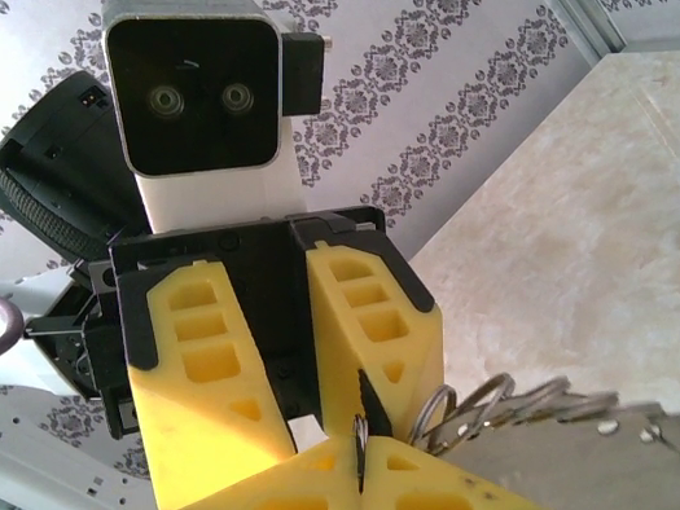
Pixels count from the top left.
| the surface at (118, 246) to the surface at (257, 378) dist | 6.7 centimeters |
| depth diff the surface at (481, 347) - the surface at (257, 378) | 40.0 centimeters |
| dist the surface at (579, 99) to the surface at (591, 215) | 24.2 centimeters |
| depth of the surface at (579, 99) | 66.6 centimeters |
